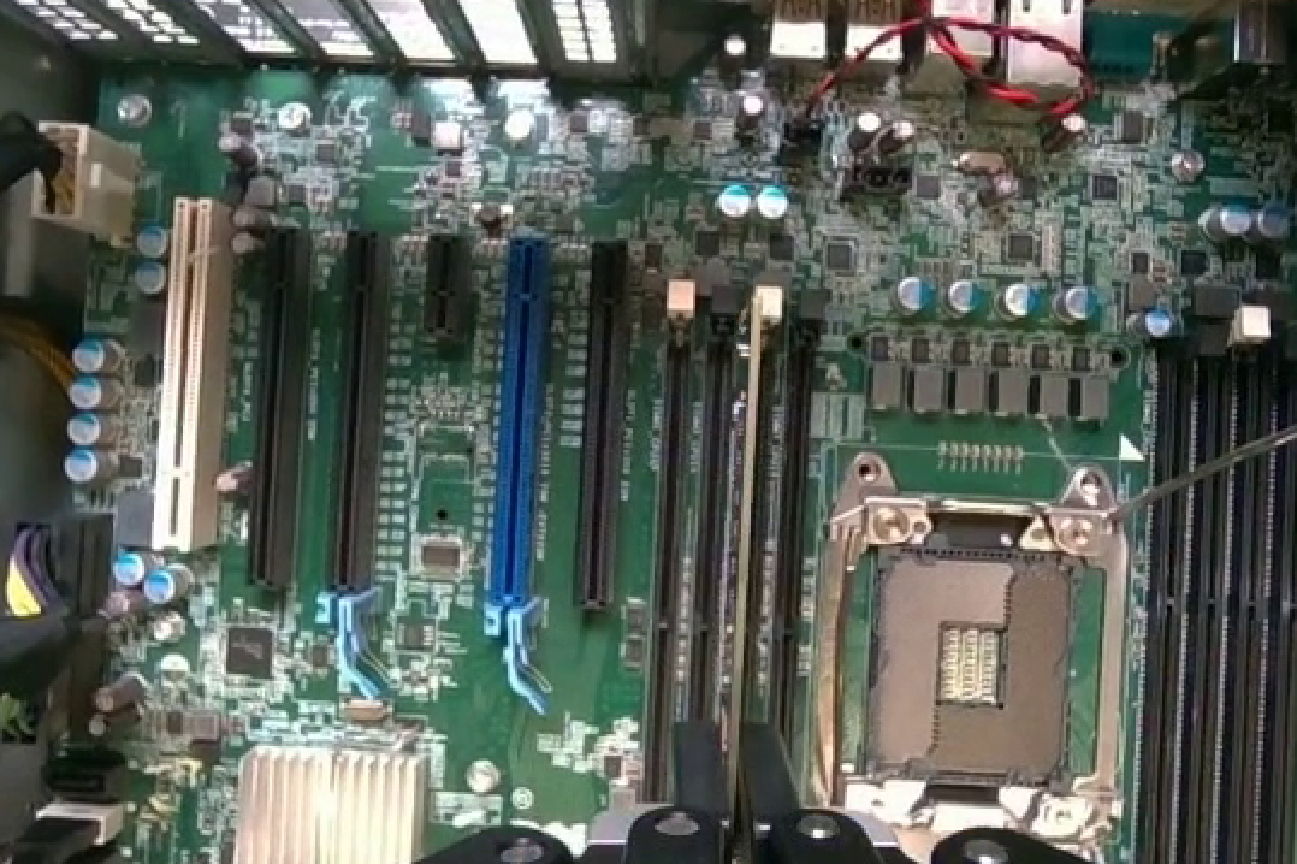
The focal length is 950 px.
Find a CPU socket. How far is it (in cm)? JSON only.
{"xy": [975, 641], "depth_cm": 23.8}
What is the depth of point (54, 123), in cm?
22.0
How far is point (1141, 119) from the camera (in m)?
0.240
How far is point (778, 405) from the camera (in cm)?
23.9
